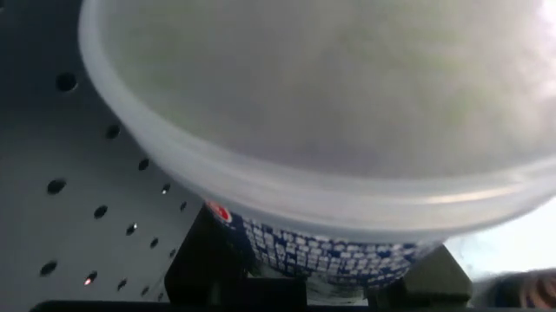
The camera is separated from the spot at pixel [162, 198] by 14 cm.
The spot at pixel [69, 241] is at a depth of 10 cm.
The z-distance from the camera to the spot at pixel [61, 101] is 8 cm.
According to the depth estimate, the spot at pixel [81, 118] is 9 cm from the camera.
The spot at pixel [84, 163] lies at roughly 10 cm from the camera.
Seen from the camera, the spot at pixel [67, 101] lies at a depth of 9 cm.
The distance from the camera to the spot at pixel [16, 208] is 8 cm.
